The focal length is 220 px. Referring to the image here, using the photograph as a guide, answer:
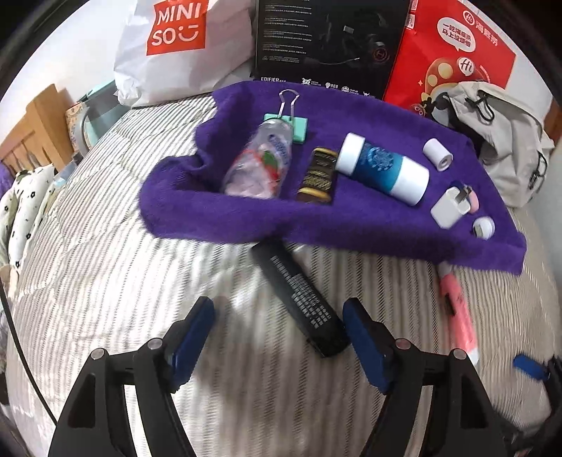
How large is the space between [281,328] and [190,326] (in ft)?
0.17

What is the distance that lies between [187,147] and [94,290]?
0.16 metres

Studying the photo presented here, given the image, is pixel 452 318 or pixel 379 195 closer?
pixel 452 318

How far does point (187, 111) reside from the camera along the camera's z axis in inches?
9.32

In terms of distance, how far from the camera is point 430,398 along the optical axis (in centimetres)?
8.7

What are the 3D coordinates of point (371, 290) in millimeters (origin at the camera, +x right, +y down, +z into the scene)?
(60, 30, 127)

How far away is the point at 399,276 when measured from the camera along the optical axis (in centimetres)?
13.2

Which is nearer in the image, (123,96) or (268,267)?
(268,267)

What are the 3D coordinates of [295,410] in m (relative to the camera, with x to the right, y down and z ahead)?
(0.009, 0.088, 0.090)

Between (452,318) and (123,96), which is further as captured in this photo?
(123,96)

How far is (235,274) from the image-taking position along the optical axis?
0.13 meters

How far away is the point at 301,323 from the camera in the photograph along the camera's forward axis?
0.11 m

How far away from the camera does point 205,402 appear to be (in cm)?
8.9

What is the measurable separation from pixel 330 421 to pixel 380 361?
0.06 m

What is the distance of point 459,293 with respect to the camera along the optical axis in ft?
0.38

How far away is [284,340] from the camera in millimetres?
110

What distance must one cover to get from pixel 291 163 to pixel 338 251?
8.4 cm

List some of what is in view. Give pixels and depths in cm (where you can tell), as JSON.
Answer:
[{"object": "red box", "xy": [453, 53]}, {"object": "clear bottle", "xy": [260, 162]}, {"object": "blue-and-white tube", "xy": [383, 169], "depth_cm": 14.0}, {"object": "dark gold-patterned bar", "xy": [316, 176], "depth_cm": 15.4}, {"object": "mint binder clip", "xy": [299, 123], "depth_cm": 18.1}, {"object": "black flat box", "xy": [302, 302], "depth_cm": 11.1}]
